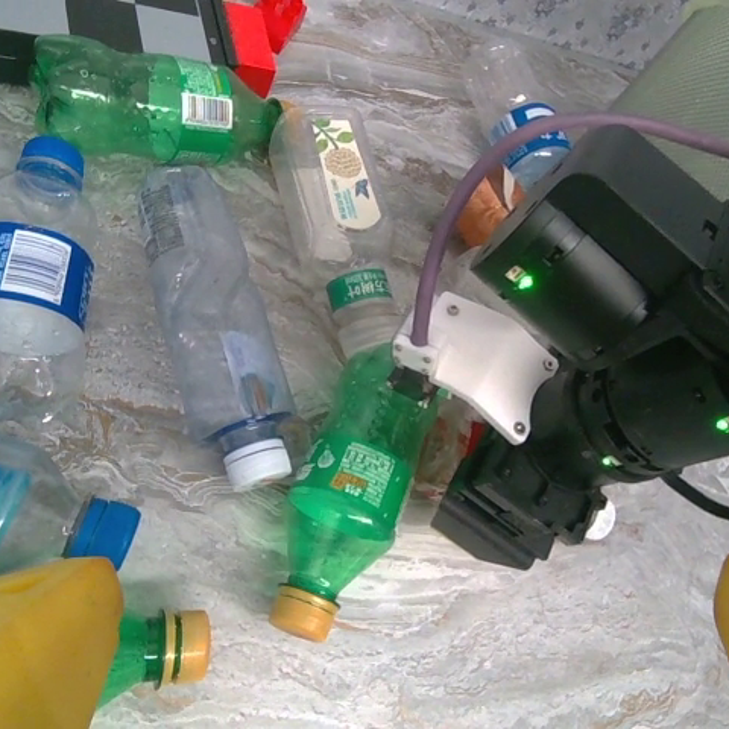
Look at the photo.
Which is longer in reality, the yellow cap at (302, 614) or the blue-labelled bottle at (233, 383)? blue-labelled bottle
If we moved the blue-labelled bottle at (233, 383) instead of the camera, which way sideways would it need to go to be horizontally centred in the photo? right
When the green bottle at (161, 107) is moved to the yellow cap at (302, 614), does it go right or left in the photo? right
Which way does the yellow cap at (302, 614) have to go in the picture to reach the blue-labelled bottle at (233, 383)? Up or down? up
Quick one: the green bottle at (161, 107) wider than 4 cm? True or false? true
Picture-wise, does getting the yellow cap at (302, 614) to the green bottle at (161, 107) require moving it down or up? up
